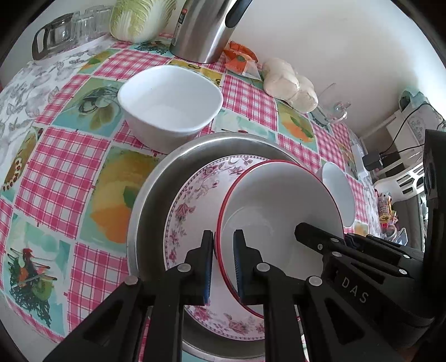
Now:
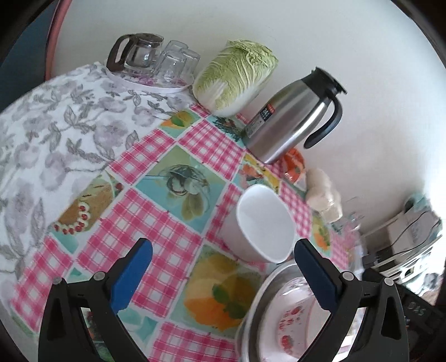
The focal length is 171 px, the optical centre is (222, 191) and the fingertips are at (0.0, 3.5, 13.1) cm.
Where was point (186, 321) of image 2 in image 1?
[96, 239]
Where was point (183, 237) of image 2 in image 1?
[89, 147]
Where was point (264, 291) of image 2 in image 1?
[162, 171]
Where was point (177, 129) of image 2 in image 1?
[93, 67]
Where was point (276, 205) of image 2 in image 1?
[185, 79]
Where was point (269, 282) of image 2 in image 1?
[172, 160]
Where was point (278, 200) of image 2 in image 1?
[189, 74]
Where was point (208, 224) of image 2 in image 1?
[118, 127]
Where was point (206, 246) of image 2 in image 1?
[114, 148]
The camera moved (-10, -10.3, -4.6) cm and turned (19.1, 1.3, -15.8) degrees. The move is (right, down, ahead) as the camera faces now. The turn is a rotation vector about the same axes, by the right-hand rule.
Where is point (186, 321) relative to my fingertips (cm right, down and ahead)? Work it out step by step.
In image 1: (96, 239)
Lens distortion: too large to triangulate
Depth ≈ 15.8 cm
Right of the camera ≈ -4.3 cm
Down from the camera ≈ 15.6 cm
From the fingertips = (right, down, depth) - fingertips = (-4.3, 15.6, 15.8) - (0.0, 3.5, 13.1) = (-4.3, 12.1, 2.7) cm
Is that point where the fingertips would close? no
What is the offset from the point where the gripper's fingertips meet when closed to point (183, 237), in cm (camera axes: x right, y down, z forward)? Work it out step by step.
In image 1: (89, 147)
Lens distortion: too large to triangulate
Depth ≈ 21.5 cm
Right of the camera ≈ -5.1 cm
Down from the camera ≈ 6.1 cm
From the fingertips = (right, down, depth) - fingertips = (-5.1, 6.1, 21.5) - (0.0, 3.5, 13.1) = (-5.1, 2.6, 8.4) cm
Is that point where the fingertips would close? no
